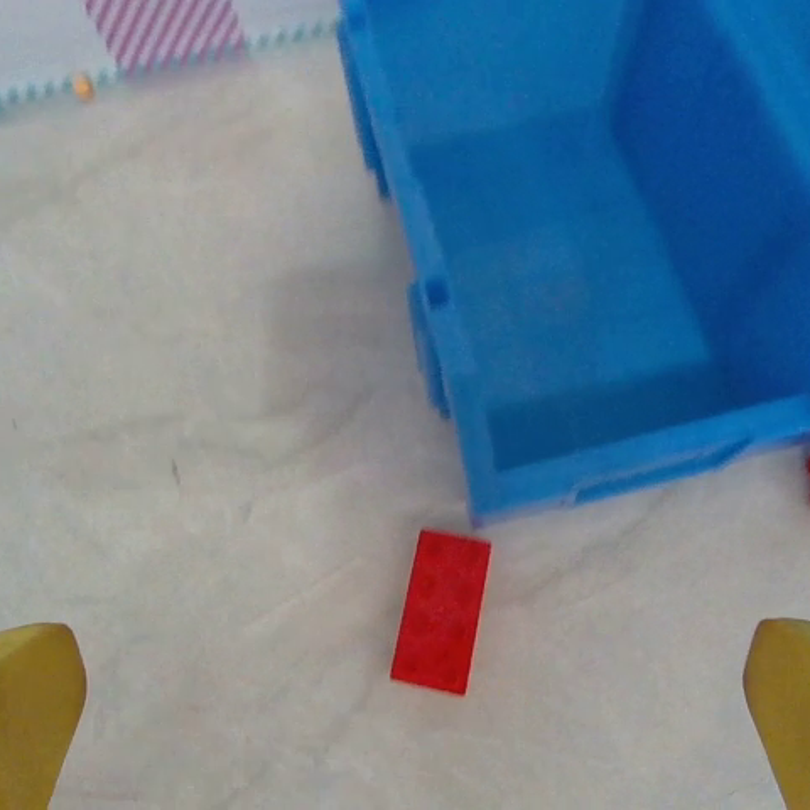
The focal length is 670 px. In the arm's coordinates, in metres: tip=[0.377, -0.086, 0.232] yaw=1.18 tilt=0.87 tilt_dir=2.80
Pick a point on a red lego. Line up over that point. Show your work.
Red lego: at (441, 615)
Going straight down, the gripper lands at: (439, 685)
Error right in the picture ~ 0.001 m
Error up in the picture ~ 0.026 m
Picture right, in the arm's axes = (cos(yaw), sin(yaw)) = (cos(1.18), sin(1.18)) = (0.381, 0.925)
Picture up, in the arm's axes = (-sin(yaw), cos(yaw)) = (-0.925, 0.381)
Move = error right * picture right + error up * picture up = 0.001 * (0.381, 0.925) + 0.026 * (-0.925, 0.381) = (-0.024, 0.011) m
New position = tip + move = (0.377, -0.086) + (-0.024, 0.011) = (0.353, -0.075) m
Distance to move = sqrt((-0.024)**2 + 0.011**2) = 0.026 m
Lined up before the move (within 0.02 m)? 0.026 >= 0.02, so no
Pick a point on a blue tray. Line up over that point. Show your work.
Blue tray: at (677, 210)
Going straight down, the gripper lands at: (439, 685)
Error right in the picture ~ 0.121 m
Error up in the picture ~ 0.208 m
Picture right, in the arm's axes = (cos(yaw), sin(yaw)) = (cos(1.18), sin(1.18)) = (0.381, 0.925)
Picture up, in the arm's axes = (-sin(yaw), cos(yaw)) = (-0.925, 0.381)
Move = error right * picture right + error up * picture up = 0.121 * (0.381, 0.925) + 0.208 * (-0.925, 0.381) = (-0.146, 0.191) m
New position = tip + move = (0.377, -0.086) + (-0.146, 0.191) = (0.231, 0.105) m
Distance to move = sqrt((-0.146)**2 + 0.191**2) = 0.240 m
Lined up before the move (within 0.02 m)? 0.240 >= 0.02, so no
